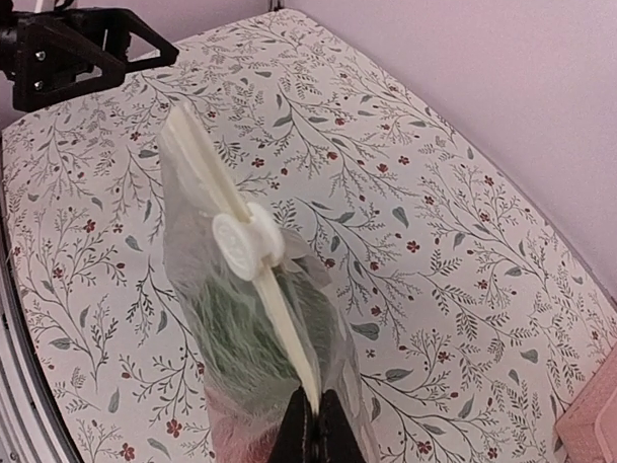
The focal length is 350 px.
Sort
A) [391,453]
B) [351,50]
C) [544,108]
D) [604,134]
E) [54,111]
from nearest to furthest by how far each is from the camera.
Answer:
[391,453] → [604,134] → [544,108] → [54,111] → [351,50]

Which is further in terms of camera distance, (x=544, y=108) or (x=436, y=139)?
(x=436, y=139)

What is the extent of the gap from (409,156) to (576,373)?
1.334 ft

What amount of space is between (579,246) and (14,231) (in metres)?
0.879

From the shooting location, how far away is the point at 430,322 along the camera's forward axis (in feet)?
1.237

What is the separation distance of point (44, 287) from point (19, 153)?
28.2 centimetres

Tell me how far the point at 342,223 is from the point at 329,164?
95mm

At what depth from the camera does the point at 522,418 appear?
0.322 metres

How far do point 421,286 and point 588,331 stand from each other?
28.8 cm

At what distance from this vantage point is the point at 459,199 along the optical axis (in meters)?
0.467

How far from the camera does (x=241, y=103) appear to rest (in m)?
0.523

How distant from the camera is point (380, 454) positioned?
30.2 cm

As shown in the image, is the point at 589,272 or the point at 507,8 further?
the point at 589,272

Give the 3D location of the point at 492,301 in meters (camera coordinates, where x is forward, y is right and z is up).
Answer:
(0.395, 0.236, -0.090)

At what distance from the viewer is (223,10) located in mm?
677

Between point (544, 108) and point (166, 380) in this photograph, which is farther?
point (544, 108)

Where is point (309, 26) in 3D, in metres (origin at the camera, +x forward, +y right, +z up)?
(0.665, 0.002, 0.447)

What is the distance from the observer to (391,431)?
0.316m

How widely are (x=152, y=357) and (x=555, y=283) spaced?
1.772 feet

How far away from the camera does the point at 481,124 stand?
510 millimetres

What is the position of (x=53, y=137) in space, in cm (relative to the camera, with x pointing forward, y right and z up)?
(46.8, -44.0, 16.0)

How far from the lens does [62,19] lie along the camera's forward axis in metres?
0.189

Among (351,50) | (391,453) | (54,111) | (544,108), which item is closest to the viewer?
(391,453)
